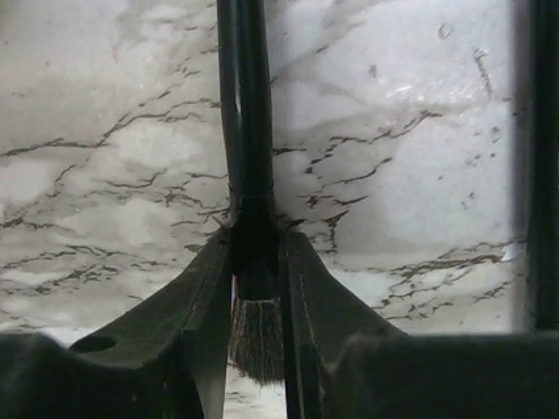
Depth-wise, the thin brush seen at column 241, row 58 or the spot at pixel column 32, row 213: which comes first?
the thin brush seen at column 241, row 58

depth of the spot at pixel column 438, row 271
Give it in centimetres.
around 15.6 centimetres

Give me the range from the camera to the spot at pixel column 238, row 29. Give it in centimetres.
around 11.2 centimetres

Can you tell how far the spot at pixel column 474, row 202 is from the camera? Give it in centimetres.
around 14.2 centimetres

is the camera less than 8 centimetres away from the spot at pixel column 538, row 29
nope

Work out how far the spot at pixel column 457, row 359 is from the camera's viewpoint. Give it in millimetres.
around 34 millimetres

